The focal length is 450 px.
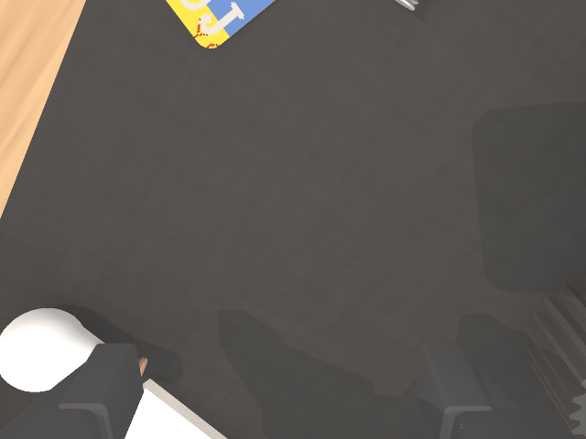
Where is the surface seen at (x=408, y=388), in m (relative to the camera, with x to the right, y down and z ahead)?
(0.033, 0.048, 0.129)

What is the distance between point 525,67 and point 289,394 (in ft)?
0.34

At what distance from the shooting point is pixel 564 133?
9.6 centimetres

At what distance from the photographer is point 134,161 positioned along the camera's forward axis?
0.10 meters

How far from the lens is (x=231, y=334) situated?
0.12 metres

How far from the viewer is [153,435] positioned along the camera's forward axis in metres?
0.14

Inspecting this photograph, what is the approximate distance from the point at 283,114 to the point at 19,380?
0.285 feet

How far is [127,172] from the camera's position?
104mm

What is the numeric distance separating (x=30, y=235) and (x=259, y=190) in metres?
0.06

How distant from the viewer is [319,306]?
0.12 meters

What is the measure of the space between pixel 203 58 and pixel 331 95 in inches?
1.09

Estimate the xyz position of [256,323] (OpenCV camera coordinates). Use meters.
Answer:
(-0.010, 0.028, 0.121)

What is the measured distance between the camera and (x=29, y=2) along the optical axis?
0.299ft

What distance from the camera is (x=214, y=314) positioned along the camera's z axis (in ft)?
0.40
